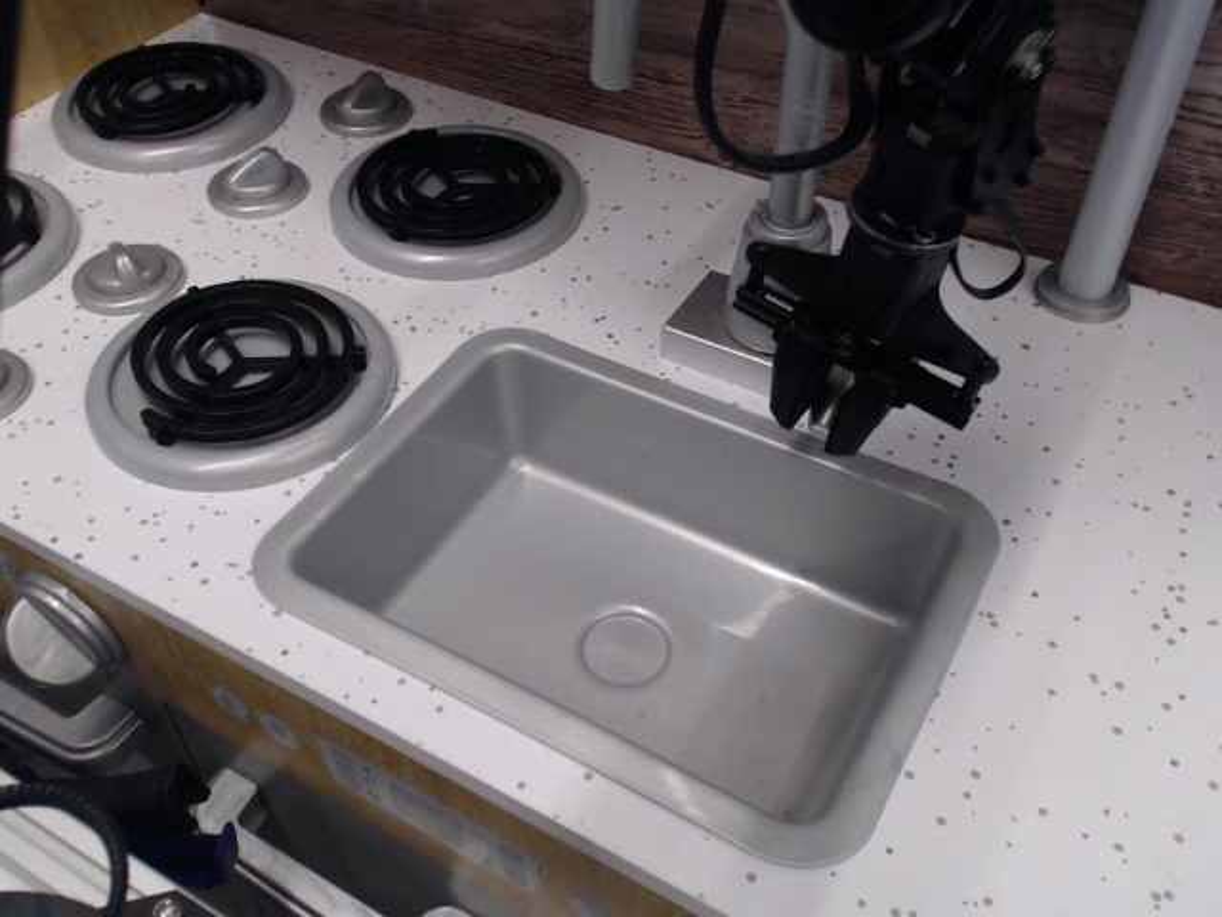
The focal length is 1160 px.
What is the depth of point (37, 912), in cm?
25.8
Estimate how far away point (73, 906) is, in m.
0.259
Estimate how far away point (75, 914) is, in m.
0.257
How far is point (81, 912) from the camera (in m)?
0.258
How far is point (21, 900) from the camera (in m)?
0.259
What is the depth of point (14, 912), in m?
0.258
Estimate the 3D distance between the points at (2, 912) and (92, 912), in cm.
2.0
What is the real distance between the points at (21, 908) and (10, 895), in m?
0.005
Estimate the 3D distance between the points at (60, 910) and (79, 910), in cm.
0.4
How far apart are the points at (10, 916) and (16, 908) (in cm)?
0.2
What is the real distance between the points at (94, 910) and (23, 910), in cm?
1.6
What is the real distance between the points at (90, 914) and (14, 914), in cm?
1.7
